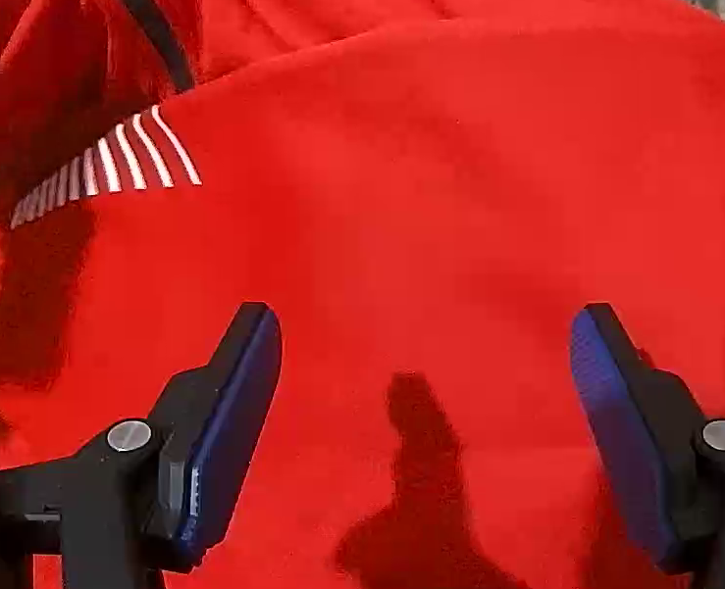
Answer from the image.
- distance from camera to the point at (419, 387): 7.0 in.
- depth of the point at (278, 44): 8.7 in.
- range to the point at (169, 294): 8.6 in.
- 3D distance between the point at (169, 294) and the point at (503, 531): 5.6 in.
- range the point at (399, 452) to the point at (278, 44): 6.2 in.
- the point at (399, 452) depth: 6.9 in.
- the point at (414, 518) observed depth: 6.5 in.
- the point at (653, 320) depth: 6.2 in.
